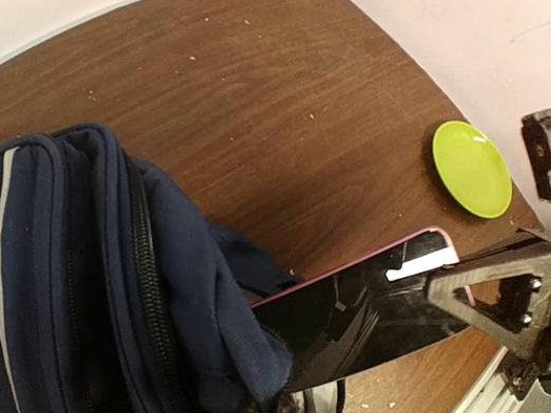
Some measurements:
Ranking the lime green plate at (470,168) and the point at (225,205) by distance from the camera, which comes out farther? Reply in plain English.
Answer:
Comparing the point at (225,205) and the lime green plate at (470,168), the more distant object is the lime green plate at (470,168).
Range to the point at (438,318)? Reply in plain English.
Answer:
Measured from the camera, the point at (438,318) is 18.3 cm away.
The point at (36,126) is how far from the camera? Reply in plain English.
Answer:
In this image, the depth of the point at (36,126) is roughly 34.8 cm.
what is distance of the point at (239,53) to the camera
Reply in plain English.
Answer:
The distance between the lens and the point at (239,53) is 44.6 cm.
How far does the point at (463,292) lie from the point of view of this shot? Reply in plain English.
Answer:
The camera is separated from the point at (463,292) by 18.1 cm.
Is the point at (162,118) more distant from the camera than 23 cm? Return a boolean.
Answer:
true
